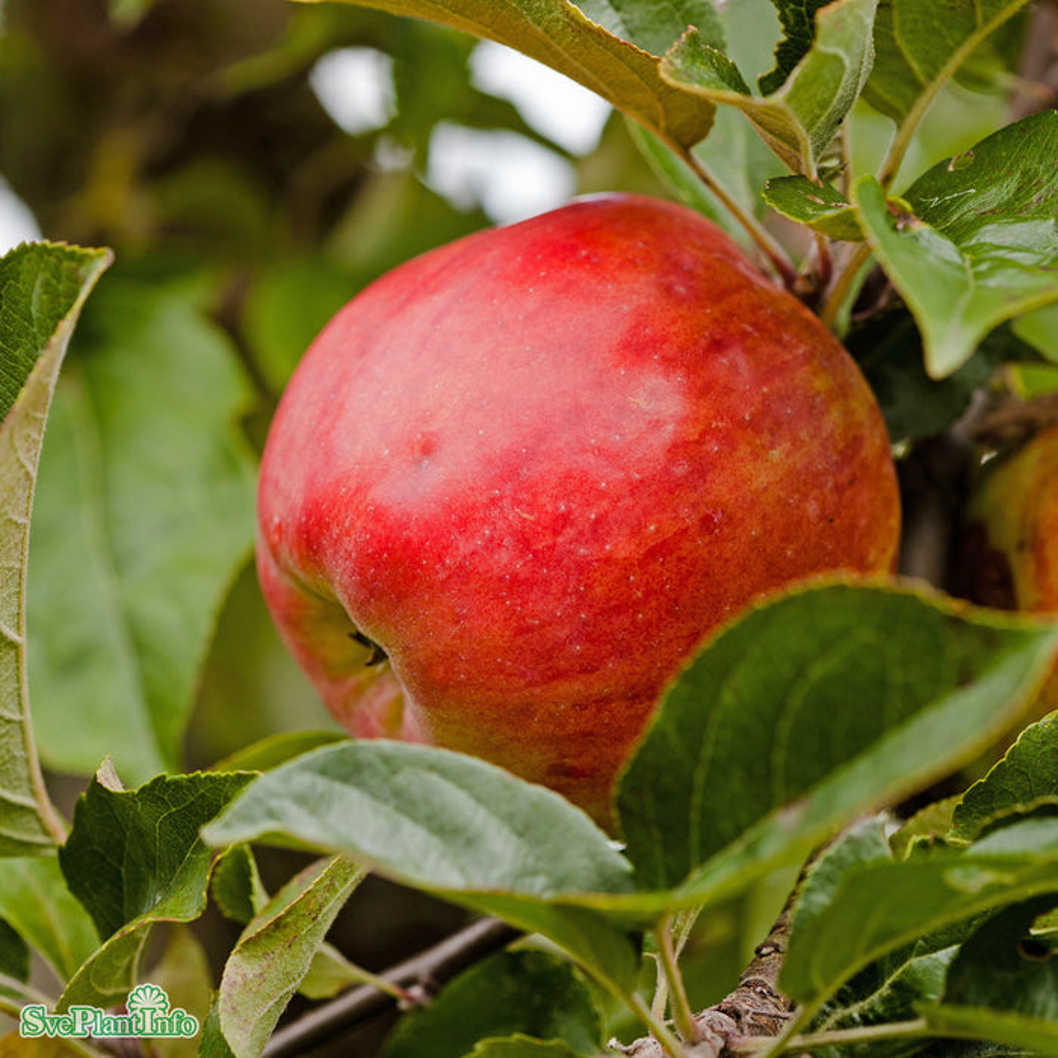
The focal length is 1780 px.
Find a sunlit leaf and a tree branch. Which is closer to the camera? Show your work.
Sunlit leaf: at (133, 528), depth ≈ 28.9 cm
Tree branch: at (402, 977), depth ≈ 22.7 cm
Compare the depths: 22.7 < 28.9
Closer to the camera: tree branch
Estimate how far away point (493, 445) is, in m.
0.179
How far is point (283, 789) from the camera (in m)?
0.147
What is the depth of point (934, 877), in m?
0.149
